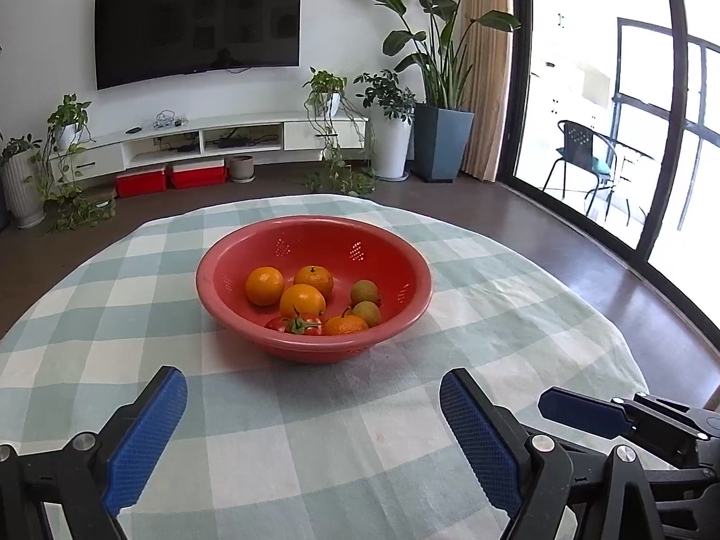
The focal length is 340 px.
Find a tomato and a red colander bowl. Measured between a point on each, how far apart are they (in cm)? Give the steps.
Tomato: pixel (301, 325), depth ≈ 23.0 cm
Red colander bowl: pixel (225, 279), depth ≈ 29.4 cm
Gap in the image plane ≈ 7.7 cm
Depth gap = 29.4 - 23.0 = 6.4 cm
Total distance = √(gap in the image plane² + depth gap²) = √(7.7² + 6.4²) = 10.0 cm
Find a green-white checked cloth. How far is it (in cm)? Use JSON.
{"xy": [269, 475], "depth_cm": 18.0}
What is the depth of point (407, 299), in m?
0.27
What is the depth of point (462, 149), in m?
2.10
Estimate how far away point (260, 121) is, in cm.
182.4
